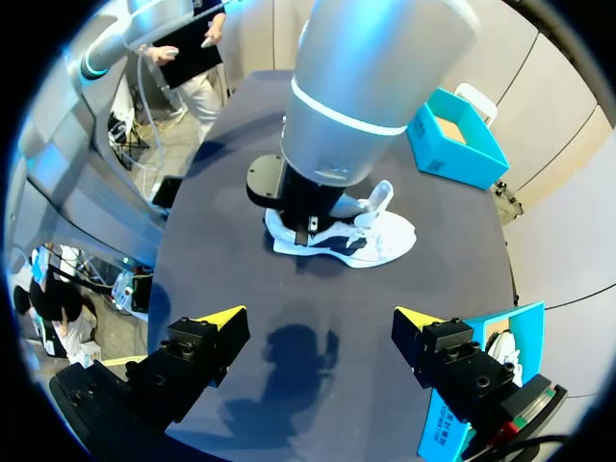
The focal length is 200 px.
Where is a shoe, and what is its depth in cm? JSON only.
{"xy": [379, 236], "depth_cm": 35.1}
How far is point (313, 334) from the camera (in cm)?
34.2
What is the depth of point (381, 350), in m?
0.337
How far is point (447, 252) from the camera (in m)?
0.423
